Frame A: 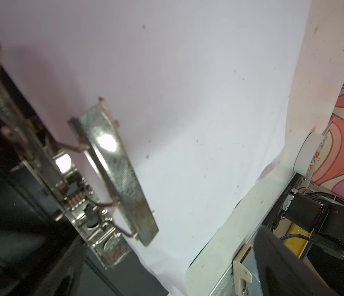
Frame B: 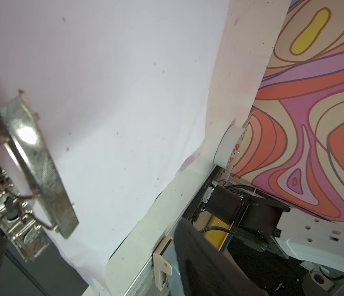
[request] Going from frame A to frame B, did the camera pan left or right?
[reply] Right.
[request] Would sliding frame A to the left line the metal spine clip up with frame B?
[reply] Yes.
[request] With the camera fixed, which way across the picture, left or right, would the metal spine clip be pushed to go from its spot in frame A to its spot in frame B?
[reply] Left.
